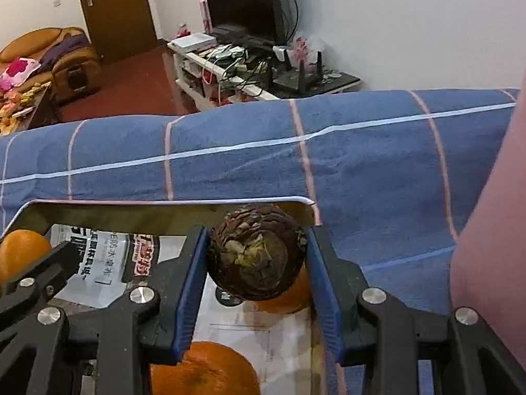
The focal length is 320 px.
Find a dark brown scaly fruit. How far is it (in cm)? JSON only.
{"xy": [258, 252], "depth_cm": 10.4}
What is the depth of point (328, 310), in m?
0.076
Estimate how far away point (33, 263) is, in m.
0.117
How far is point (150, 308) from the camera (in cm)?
7.0
